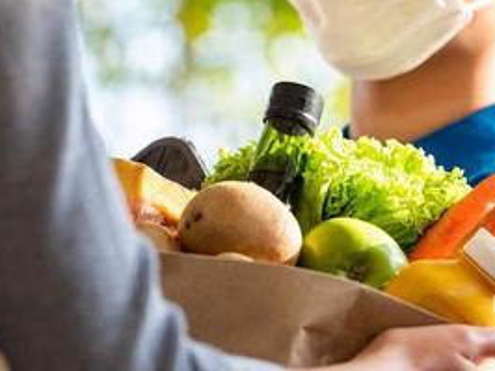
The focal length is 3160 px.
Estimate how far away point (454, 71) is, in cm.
249.0
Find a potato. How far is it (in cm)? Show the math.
Position in the image: (240, 224)
Endpoints: (183, 213), (300, 235)
Apparent span = sqrt((300 - 183)^2 + (235 - 213)^2) = 119 px
Actual span: about 6.8 cm
Distance from the camera = focal length * actual span / apparent span = 3160 * 6.8 / 119 = 180.6 cm
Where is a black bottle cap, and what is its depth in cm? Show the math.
Position in the image: (294, 109)
Endpoints: (268, 101), (321, 116)
Apparent span = sqrt((321 - 268)^2 + (116 - 101)^2) = 55 px
Actual span: about 3.3 cm
Distance from the camera = focal length * actual span / apparent span = 3160 * 3.3 / 55 = 189.6 cm
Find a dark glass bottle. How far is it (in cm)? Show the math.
Position in the image: (280, 135)
Endpoints: (270, 191), (300, 84)
Apparent span = sqrt((300 - 270)^2 + (191 - 84)^2) = 111 px
Actual span: about 6.8 cm
Distance from the camera = focal length * actual span / apparent span = 3160 * 6.8 / 111 = 193.6 cm
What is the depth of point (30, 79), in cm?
149.9
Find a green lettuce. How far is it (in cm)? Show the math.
Position in the image: (361, 183)
Endpoints: (216, 163), (462, 196)
Apparent span = sqrt((462 - 216)^2 + (196 - 163)^2) = 248 px
Actual span: about 15.1 cm
Distance from the camera = focal length * actual span / apparent span = 3160 * 15.1 / 248 = 192.4 cm
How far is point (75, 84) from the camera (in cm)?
151.7
